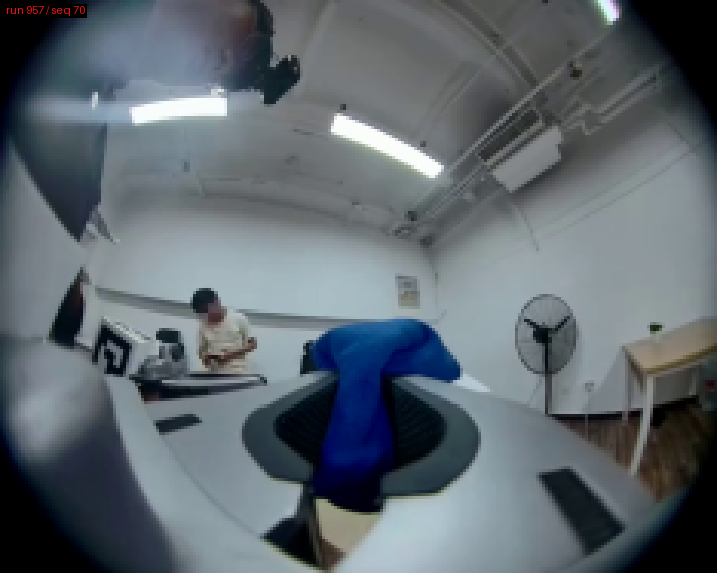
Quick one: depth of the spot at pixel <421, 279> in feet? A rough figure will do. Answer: 10 ft
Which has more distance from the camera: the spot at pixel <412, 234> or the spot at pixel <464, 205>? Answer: The spot at pixel <412, 234>
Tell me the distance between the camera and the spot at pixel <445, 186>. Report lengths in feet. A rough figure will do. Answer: 7 ft
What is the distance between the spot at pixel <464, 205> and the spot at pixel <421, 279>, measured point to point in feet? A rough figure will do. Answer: 5 ft
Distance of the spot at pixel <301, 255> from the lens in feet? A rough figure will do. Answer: 7 ft
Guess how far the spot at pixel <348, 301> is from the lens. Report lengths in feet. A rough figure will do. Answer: 8 ft
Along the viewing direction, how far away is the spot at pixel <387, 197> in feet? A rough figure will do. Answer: 8 ft
